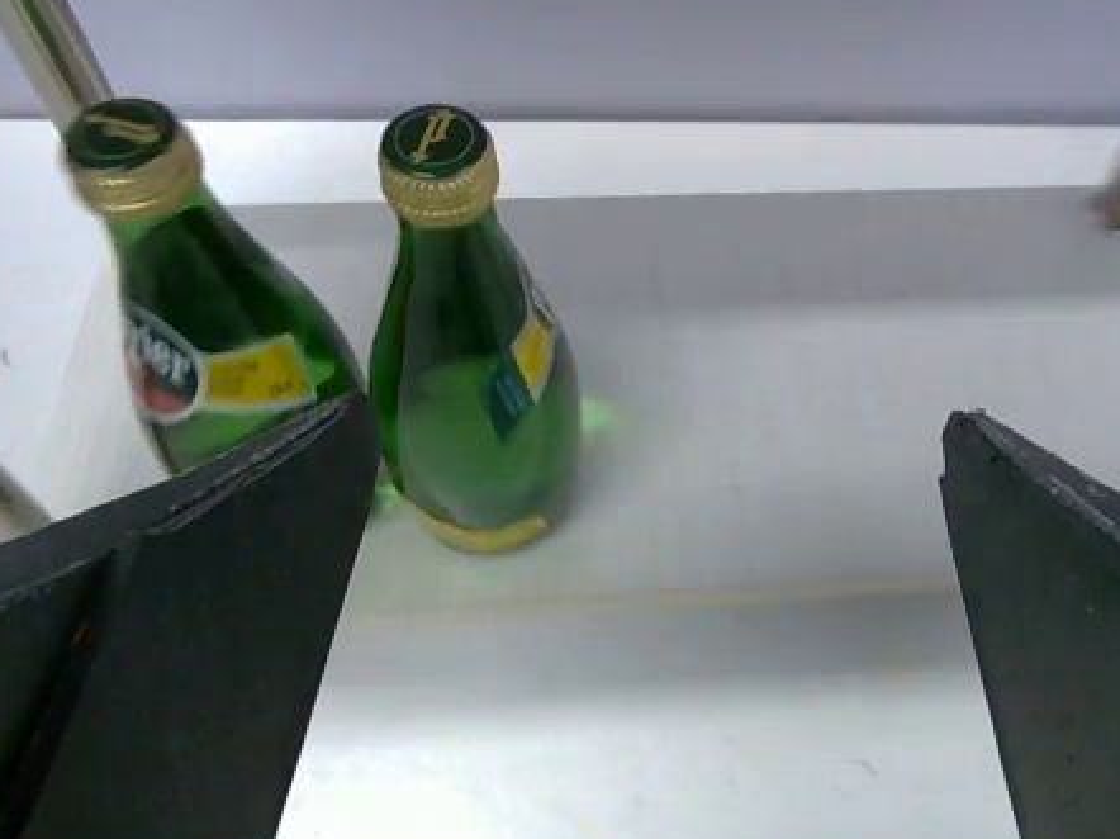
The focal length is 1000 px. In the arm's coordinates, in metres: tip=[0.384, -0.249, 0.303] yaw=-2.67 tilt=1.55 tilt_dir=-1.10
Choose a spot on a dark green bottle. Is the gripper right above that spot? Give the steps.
Dark green bottle: pixel (477, 394)
Spot straight below the gripper: (594, 826)
Error right in the picture ≈ -0.045 m
Error up in the picture ≈ 0.077 m
Picture right, in the arm's axes = (cos(yaw), sin(yaw)) = (cos(-2.67), sin(-2.67)) = (-0.891, -0.454)
Picture up, in the arm's axes = (-sin(yaw), cos(yaw)) = (0.454, -0.891)
Move = error right × picture right + error up × picture up = -0.045 × (-0.891, -0.454) + 0.077 × (0.454, -0.891) = (0.075, -0.048) m
Goal = tip + move = (0.384, -0.249) + (0.075, -0.048) = (0.459, -0.297) m
Distance to move = √(0.075² + (-0.048)²) = 0.089 m
Lined up (within 0.02 m)? 0.089 ≥ 0.02, so no
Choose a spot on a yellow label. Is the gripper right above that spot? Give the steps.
Yellow label: pixel (257, 378)
Spot straight below the gripper: (594, 826)
Error right in the picture ≈ -0.107 m
Error up in the picture ≈ 0.077 m
Picture right, in the arm's axes = (cos(yaw), sin(yaw)) = (cos(-2.67), sin(-2.67)) = (-0.891, -0.454)
Picture up, in the arm's axes = (-sin(yaw), cos(yaw)) = (0.454, -0.891)
Move = error right × picture right + error up × picture up = -0.107 × (-0.891, -0.454) + 0.077 × (0.454, -0.891) = (0.130, -0.020) m
Goal = tip + move = (0.384, -0.249) + (0.130, -0.020) = (0.514, -0.269) m
Distance to move = √(0.130² + (-0.020)²) = 0.132 m
Lined up (within 0.02 m)? 0.132 ≥ 0.02, so no
